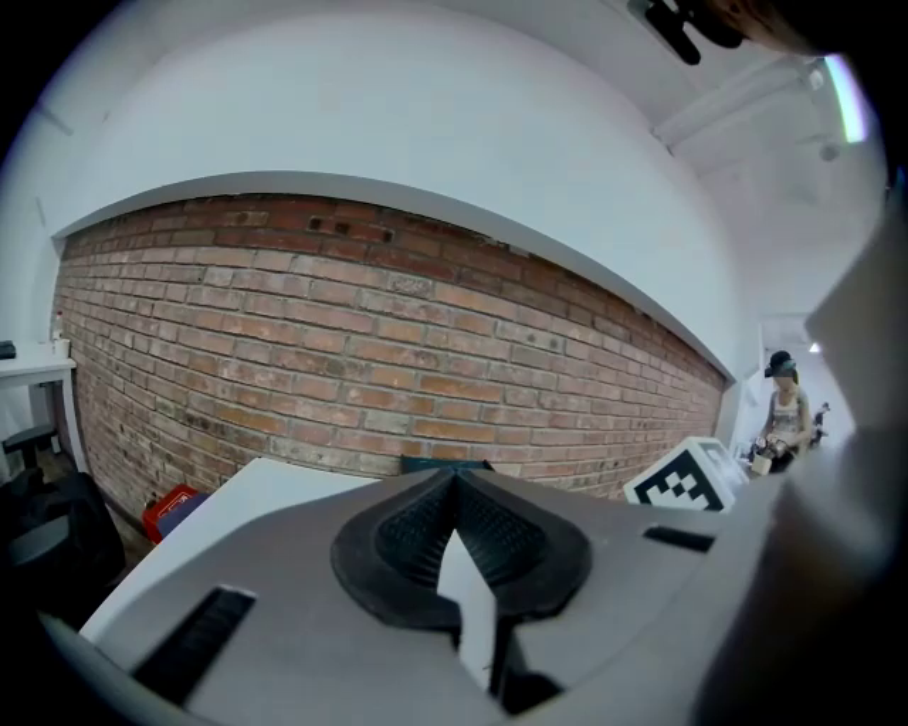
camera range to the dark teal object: 50 centimetres
